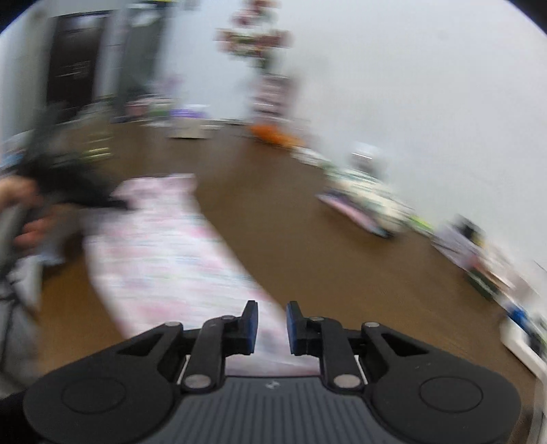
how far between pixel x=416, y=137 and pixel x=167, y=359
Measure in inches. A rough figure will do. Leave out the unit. 28
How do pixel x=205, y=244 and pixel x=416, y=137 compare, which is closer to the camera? pixel x=205, y=244
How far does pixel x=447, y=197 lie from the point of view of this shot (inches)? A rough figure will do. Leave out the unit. 20
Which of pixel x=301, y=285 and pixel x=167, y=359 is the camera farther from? pixel x=301, y=285
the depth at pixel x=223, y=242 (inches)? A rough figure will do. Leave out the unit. 13
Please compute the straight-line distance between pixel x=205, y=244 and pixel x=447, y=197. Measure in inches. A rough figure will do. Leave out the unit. 23
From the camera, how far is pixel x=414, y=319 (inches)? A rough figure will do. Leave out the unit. 11
